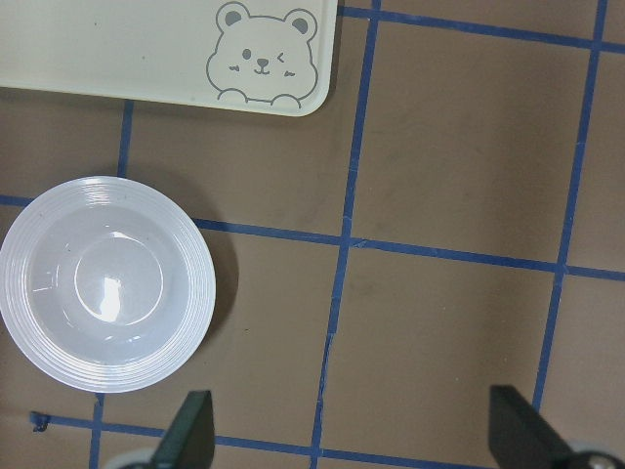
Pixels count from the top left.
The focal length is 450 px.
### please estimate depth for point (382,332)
49.9 centimeters

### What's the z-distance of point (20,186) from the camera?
48.4 centimeters

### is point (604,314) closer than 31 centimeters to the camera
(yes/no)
no

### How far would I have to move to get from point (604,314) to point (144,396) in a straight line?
51.6 centimeters

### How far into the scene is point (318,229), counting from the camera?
48.9 centimeters

